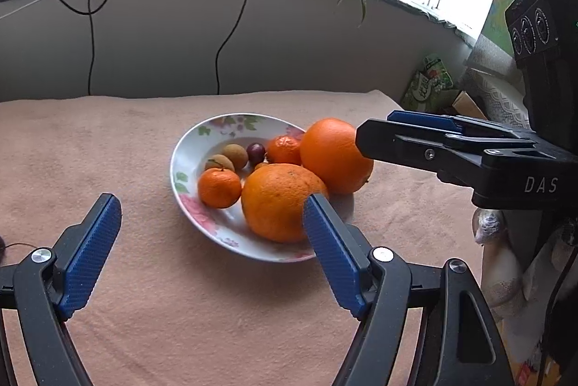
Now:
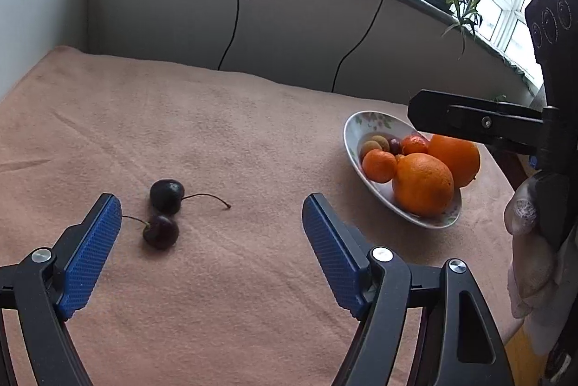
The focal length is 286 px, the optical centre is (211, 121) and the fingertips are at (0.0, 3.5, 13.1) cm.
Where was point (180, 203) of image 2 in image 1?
[2, 253]
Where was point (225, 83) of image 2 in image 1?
[67, 114]
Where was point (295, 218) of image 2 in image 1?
[113, 260]
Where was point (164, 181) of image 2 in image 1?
out of view
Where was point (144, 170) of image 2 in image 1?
out of view
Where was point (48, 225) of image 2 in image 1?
out of view
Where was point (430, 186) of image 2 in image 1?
[279, 211]
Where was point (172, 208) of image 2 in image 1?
out of view
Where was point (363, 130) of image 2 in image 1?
[213, 141]
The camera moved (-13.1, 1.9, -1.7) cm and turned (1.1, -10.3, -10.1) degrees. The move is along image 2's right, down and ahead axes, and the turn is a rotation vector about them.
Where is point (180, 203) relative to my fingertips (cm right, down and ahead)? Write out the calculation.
In image 1: (2, 253)
Lens distortion: too large to triangulate
Depth ≈ 20.6 cm
Right of the camera ≈ -2.3 cm
Down from the camera ≈ 6.1 cm
From the fingertips = (right, down, depth) − fingertips = (-2.3, 6.1, 20.6) − (0.0, 3.5, 13.1) = (-2.3, 2.6, 7.5) cm
If I closed now, would that point be between the fingertips? no
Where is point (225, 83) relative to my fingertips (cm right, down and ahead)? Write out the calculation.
In image 1: (67, 114)
Lens distortion: too large to triangulate
Depth ≈ 36.0 cm
Right of the camera = (x − centre x) × depth ÷ focal length = (225 − 211) × 36.0 ÷ 286 = 1.8 cm
Down from the camera = (y − centre y) × depth ÷ focal length = (83 − 121) × 36.0 ÷ 286 = -4.8 cm
From the fingertips = (right, down, depth) − fingertips = (1.8, -4.8, 36.0) − (0.0, 3.5, 13.1) = (1.8, -8.3, 22.9) cm
If I closed now, would that point be between the fingertips? no
